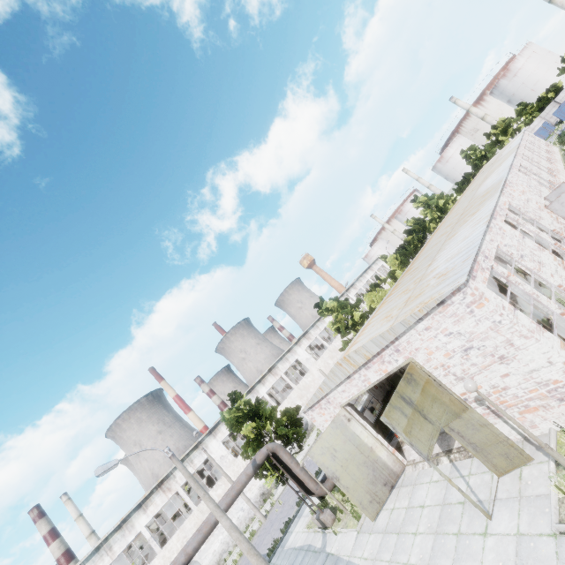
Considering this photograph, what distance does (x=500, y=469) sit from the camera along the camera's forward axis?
868cm

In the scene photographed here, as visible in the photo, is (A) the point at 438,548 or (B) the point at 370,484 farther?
(B) the point at 370,484

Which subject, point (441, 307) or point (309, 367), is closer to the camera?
point (441, 307)

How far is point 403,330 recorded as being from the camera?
32.3 ft

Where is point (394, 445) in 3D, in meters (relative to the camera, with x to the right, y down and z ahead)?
(6.33, 9.23, 16.02)

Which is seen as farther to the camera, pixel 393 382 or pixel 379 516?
pixel 393 382

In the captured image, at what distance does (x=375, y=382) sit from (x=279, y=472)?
1115 cm

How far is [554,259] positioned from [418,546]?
12.2 meters

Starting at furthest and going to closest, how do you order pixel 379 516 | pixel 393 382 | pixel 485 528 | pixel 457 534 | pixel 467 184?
1. pixel 467 184
2. pixel 393 382
3. pixel 379 516
4. pixel 457 534
5. pixel 485 528

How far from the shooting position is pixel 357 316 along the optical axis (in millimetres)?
27516

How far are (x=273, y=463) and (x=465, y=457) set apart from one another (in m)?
10.7

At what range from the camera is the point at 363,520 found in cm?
1335

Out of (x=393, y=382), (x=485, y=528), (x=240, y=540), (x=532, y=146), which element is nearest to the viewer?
(x=485, y=528)

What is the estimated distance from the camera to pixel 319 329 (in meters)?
48.9

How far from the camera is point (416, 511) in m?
10.9

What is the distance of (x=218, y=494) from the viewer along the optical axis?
3031 centimetres

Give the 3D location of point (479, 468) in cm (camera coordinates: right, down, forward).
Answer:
(689, 649, 986)

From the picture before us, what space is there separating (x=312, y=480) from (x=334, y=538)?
2.73 m

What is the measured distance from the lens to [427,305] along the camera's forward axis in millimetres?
8867

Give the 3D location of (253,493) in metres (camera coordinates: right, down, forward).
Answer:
(-3.19, 23.41, 31.41)

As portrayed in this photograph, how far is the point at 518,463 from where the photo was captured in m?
8.41

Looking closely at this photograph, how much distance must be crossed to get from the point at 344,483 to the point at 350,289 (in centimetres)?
4721

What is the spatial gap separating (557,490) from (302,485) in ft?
45.0
